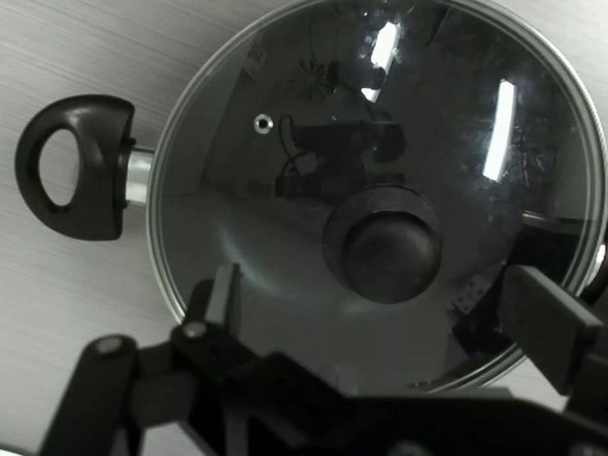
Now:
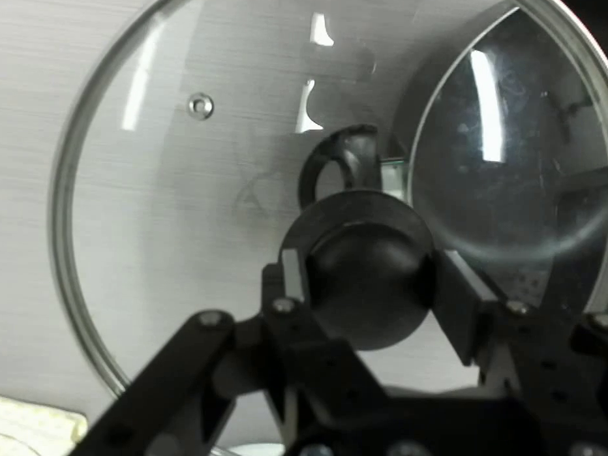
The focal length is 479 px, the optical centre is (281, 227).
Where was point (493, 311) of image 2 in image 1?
on the gripper
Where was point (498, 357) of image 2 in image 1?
on the gripper
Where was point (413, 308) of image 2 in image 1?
moved
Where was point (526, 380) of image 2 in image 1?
on the gripper
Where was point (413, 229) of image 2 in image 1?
moved
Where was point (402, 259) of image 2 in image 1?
moved
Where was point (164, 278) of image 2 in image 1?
out of view
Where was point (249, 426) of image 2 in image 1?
out of view
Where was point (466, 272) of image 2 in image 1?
on the gripper
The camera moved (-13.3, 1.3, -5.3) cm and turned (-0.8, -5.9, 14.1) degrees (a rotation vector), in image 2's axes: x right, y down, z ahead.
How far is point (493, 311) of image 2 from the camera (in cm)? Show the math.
In image 1: it moves with the camera, so can't triangulate
Depth: about 12.6 cm
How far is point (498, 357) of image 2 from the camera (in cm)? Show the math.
In image 1: it moves with the camera, so can't triangulate
Depth: about 10.8 cm
